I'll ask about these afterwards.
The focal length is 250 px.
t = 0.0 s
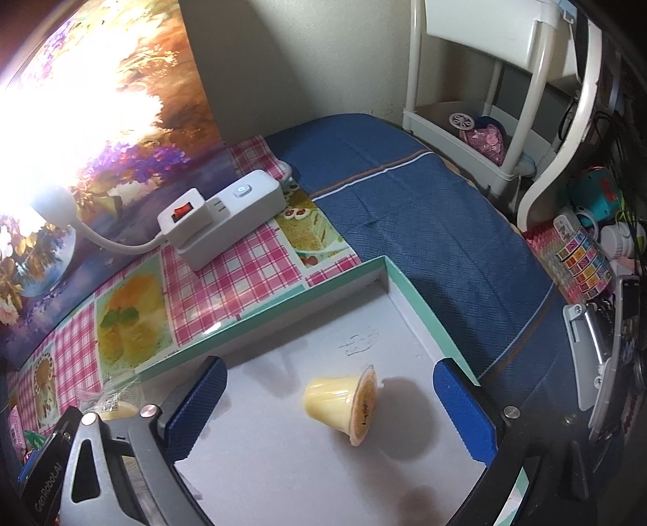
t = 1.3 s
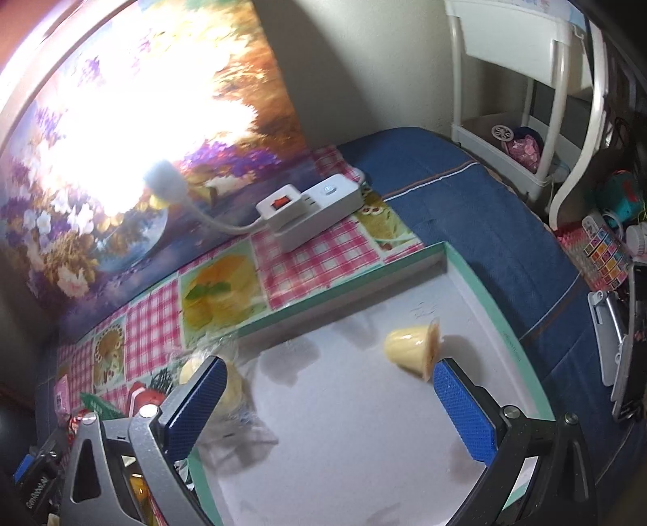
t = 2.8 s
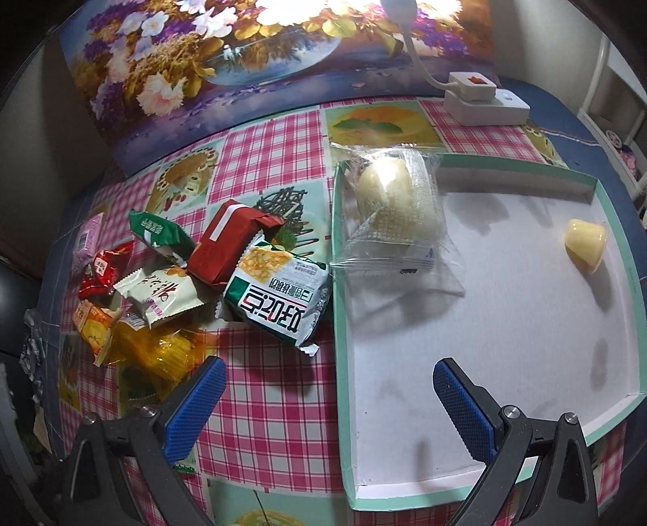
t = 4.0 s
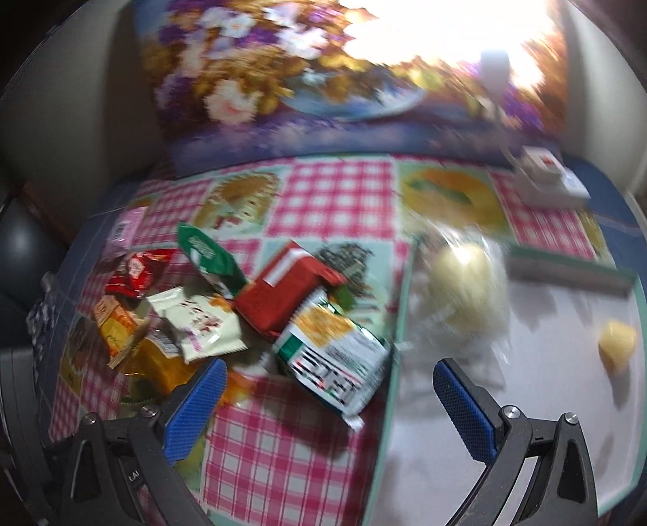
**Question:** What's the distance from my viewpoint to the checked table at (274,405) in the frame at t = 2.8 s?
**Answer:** 15.3 centimetres

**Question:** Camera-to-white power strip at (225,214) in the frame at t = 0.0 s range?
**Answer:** 20.4 centimetres

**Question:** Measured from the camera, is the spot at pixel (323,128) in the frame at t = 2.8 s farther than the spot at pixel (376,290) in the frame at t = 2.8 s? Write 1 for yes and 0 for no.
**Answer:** 1

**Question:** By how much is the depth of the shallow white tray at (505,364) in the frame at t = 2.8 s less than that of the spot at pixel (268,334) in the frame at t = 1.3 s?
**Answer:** 9.6 centimetres

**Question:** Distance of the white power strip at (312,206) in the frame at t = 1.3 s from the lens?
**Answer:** 27.2 centimetres

